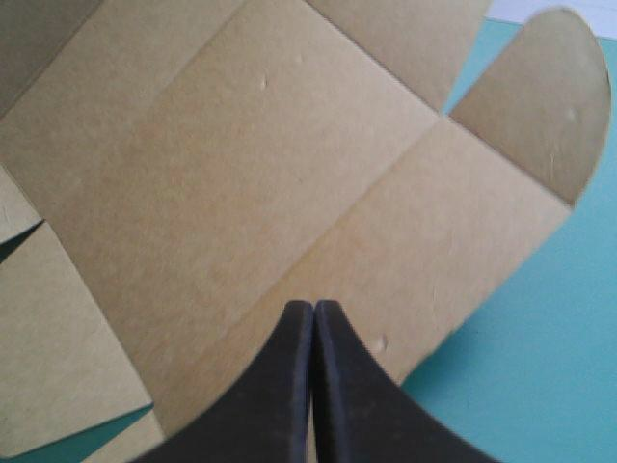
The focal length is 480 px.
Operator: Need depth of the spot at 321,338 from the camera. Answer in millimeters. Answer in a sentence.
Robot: The spot at 321,338 has a depth from the camera of 99 mm.
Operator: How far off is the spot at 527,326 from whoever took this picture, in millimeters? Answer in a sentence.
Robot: The estimated depth of the spot at 527,326 from the camera is 346 mm.
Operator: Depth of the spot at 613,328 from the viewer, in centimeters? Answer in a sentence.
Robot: Looking through the camera, the spot at 613,328 is about 34.8 cm away.
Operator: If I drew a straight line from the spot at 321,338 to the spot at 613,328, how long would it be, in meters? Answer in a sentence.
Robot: The actual distance between the spot at 321,338 and the spot at 613,328 is close to 0.337 m.
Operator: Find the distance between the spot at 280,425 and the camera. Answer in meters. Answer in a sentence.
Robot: From the viewpoint of this photo, the spot at 280,425 is 0.068 m away.
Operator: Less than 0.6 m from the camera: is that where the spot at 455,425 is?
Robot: Yes.
